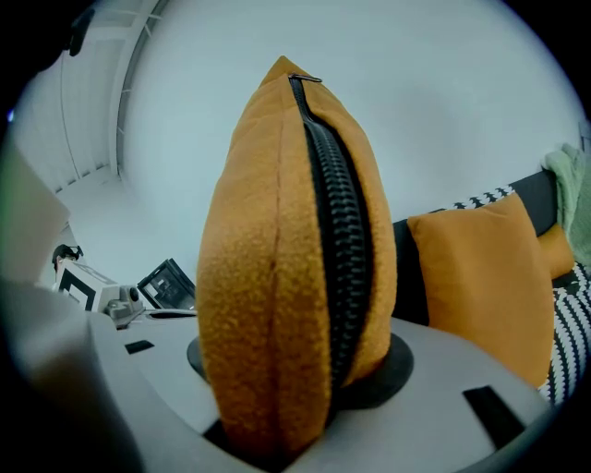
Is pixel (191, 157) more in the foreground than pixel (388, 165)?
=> No.
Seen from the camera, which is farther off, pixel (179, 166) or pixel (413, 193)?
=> Pixel (179, 166).
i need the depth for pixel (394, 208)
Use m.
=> 0.410 m.
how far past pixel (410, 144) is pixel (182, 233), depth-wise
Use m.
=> 0.771 m.
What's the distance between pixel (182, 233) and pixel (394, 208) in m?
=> 1.526 m.
